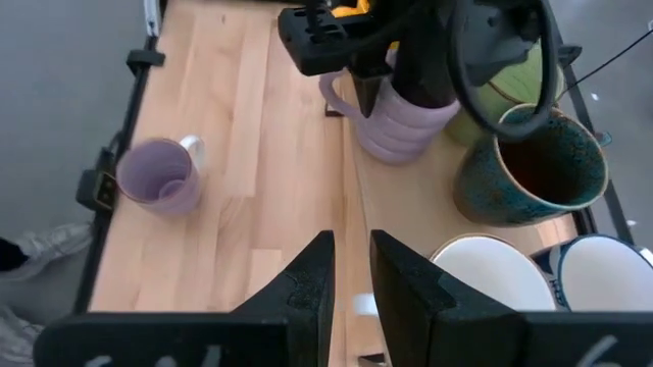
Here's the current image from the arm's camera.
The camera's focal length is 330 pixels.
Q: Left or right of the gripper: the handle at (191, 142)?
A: left
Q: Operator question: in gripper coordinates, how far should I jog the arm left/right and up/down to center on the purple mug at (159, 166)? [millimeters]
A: left by 235, down by 77
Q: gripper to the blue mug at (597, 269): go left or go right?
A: right
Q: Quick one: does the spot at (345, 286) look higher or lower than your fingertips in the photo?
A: lower
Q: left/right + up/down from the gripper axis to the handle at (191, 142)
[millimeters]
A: left by 184, down by 41
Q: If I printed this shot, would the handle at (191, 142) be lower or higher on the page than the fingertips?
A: higher
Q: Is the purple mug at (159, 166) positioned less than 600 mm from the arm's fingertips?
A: yes
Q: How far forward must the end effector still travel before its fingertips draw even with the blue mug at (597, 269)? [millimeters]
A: 114
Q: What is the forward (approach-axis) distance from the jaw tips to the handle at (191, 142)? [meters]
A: 0.328
